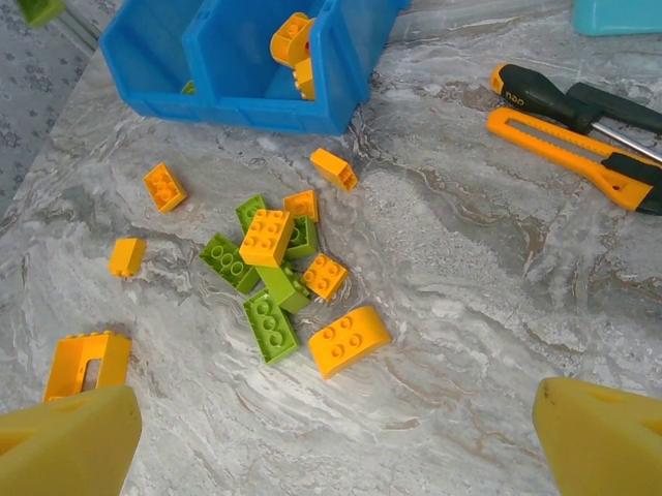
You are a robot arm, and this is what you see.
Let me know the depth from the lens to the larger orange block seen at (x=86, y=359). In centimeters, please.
41.9 cm from the camera.
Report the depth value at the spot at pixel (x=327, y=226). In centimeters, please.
Maybe 38.3 cm.
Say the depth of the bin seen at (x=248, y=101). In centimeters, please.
Depth: 41.0 cm.
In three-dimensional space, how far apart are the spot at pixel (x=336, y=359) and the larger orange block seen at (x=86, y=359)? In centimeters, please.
It comes to 28.5 cm.
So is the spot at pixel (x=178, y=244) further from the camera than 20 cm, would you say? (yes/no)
Yes
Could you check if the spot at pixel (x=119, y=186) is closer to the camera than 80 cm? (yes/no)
Yes
